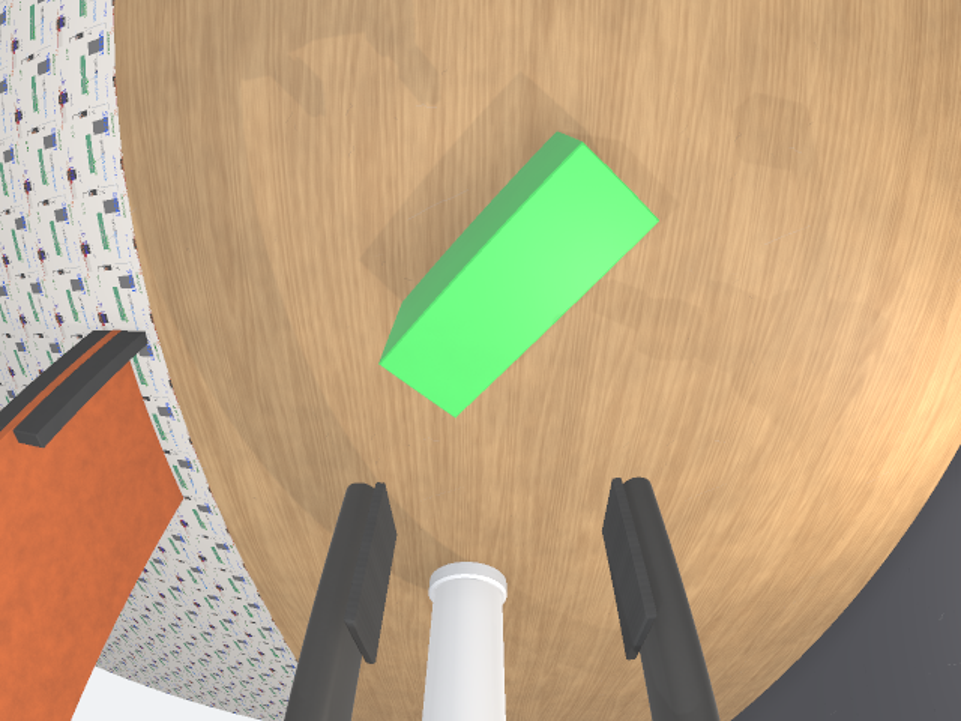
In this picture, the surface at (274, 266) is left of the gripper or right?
left
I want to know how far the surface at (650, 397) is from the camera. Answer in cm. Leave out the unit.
40.0
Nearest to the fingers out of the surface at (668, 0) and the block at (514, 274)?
block at (514, 274)
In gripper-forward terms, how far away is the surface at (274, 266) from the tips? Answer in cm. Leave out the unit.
24.4
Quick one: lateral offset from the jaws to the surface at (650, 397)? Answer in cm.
right 13.6
